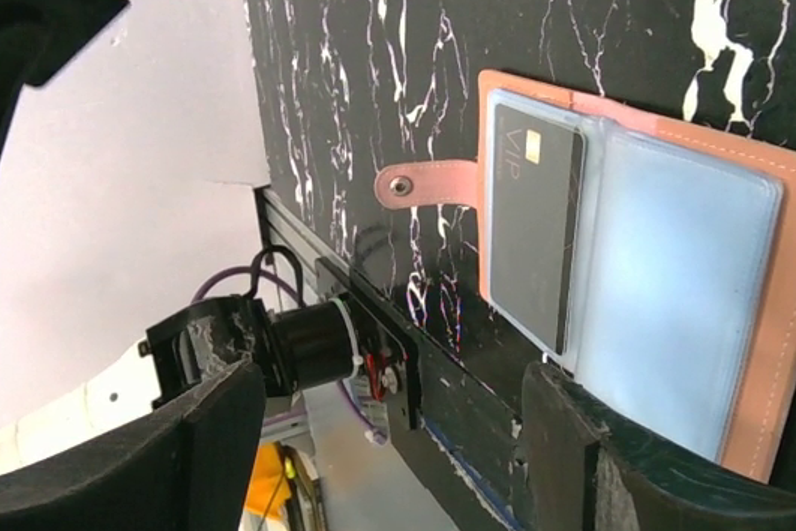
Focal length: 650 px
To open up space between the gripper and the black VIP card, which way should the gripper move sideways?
left
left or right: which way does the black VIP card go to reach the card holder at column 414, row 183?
left
